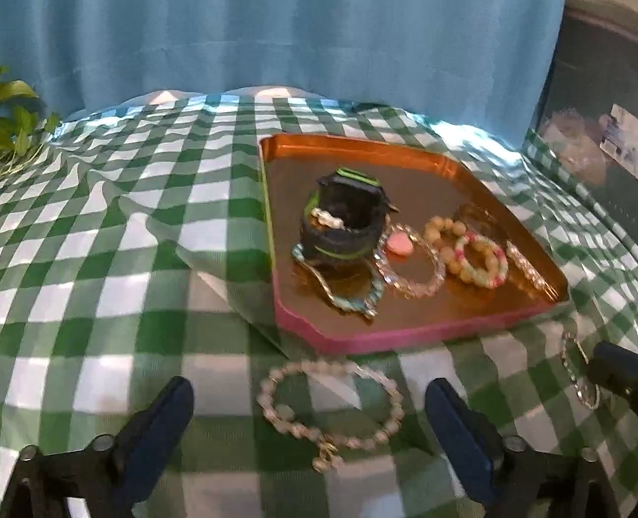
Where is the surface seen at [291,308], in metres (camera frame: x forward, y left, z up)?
(0.163, 0.015, -0.027)

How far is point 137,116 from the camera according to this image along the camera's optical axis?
15.47 inches

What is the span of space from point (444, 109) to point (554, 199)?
0.837 feet

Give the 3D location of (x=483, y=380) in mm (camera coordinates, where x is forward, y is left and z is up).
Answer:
(143, -95, -66)

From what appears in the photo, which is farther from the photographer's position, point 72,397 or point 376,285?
point 376,285

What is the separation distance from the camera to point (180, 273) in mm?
165

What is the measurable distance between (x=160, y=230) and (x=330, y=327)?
130 mm

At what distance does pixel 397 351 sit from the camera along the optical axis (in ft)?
0.49

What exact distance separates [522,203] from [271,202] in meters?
0.33

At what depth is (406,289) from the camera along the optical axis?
186 millimetres

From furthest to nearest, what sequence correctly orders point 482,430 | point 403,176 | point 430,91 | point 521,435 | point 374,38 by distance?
point 430,91, point 374,38, point 403,176, point 521,435, point 482,430

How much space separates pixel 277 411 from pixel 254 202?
156 mm

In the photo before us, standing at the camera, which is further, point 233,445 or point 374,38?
point 374,38

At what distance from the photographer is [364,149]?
338mm

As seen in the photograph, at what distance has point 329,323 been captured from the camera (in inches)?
6.32

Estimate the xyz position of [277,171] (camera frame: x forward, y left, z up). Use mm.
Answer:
(282, 40, 85)

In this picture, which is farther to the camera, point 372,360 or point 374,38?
point 374,38

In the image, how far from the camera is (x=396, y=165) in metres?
0.34

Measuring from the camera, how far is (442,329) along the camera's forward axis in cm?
15.0

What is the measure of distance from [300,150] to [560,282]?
0.29m

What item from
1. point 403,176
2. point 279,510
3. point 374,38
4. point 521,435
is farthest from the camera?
point 374,38

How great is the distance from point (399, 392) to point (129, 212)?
0.695 feet

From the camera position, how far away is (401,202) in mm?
272
